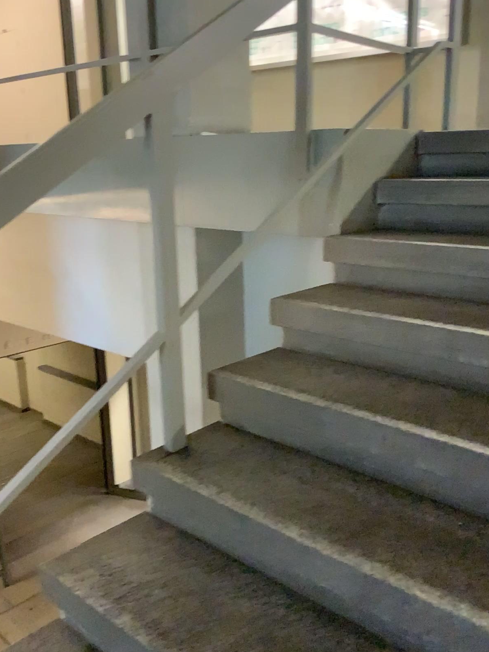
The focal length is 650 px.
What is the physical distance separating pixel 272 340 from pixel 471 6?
1557 millimetres

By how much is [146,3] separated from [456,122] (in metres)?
1.32

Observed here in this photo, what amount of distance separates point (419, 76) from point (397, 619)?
201cm

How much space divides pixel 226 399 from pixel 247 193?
95 centimetres

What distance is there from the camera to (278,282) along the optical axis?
2.83 metres

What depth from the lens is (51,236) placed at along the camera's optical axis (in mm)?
3936

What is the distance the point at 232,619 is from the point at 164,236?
2.87 ft

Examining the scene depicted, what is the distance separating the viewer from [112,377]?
1613 mm

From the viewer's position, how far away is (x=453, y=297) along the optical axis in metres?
1.92

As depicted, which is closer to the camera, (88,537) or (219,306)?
(88,537)

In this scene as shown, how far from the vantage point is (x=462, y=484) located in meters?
1.37

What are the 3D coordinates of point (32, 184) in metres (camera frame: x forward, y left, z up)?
(1.29, 0.42, 0.28)

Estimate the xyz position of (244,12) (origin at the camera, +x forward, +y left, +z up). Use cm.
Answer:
(166, 0, 80)

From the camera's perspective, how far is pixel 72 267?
393 centimetres

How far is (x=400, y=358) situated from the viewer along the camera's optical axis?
175 centimetres

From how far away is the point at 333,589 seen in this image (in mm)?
1298

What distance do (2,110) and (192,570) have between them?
279 centimetres

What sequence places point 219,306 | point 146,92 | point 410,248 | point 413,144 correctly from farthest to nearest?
point 219,306 > point 413,144 > point 410,248 > point 146,92

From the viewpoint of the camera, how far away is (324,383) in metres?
1.74

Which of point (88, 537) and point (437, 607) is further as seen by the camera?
point (88, 537)

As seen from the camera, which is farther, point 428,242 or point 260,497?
point 428,242

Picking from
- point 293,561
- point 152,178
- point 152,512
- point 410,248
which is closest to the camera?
point 293,561

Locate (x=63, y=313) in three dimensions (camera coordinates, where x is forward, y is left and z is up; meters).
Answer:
(4.03, 1.12, 0.08)
